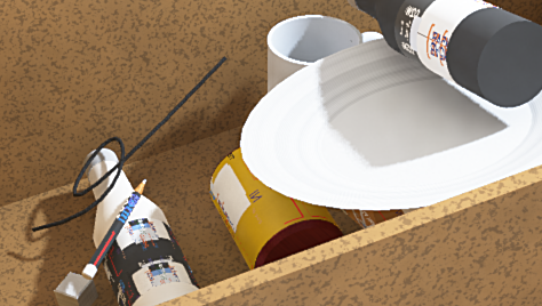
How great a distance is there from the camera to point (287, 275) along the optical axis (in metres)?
0.582

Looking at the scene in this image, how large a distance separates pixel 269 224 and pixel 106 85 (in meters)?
0.216

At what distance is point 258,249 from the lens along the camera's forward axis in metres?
0.816

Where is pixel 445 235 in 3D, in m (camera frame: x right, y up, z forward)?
(0.096, -0.046, 0.611)

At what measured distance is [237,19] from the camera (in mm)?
955

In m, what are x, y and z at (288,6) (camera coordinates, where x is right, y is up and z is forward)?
(0.015, 0.127, 0.966)

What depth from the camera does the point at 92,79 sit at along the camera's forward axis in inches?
36.79

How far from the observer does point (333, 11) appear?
98.8 centimetres

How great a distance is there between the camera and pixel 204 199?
0.955 m

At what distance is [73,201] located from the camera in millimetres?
971

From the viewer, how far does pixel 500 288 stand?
2.160 ft

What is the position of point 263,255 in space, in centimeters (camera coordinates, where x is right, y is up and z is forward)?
(-0.5, -7.5, 81.4)

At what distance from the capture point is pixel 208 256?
2.961 feet
